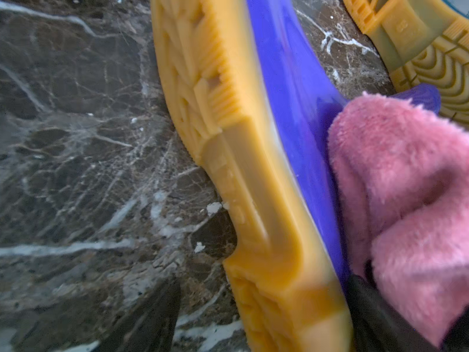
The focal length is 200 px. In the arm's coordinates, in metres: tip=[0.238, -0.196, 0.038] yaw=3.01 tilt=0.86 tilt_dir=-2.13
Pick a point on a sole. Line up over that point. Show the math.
Sole: at (437, 49)
Spot straight below the gripper: (261, 287)
Gap right in the picture ≈ 0.196 m
Gap up in the picture ≈ 0.202 m
Picture right, in the arm's axes = (cos(yaw), sin(yaw)) = (cos(3.01), sin(3.01)) = (-0.991, 0.131)
Picture up, in the arm's axes = (-sin(yaw), cos(yaw)) = (-0.131, -0.991)
Move = gap right * picture right + gap up * picture up = 0.196 * (-0.991, 0.131) + 0.202 * (-0.131, -0.991) = (-0.221, -0.175) m
Goal = tip + move = (0.238, -0.196) + (-0.221, -0.175) = (0.017, -0.371) m
Length of the move = sqrt((-0.221)^2 + (-0.175)^2) = 0.282 m
Lined up already (within 0.02 m)? 0.282 >= 0.02, so no
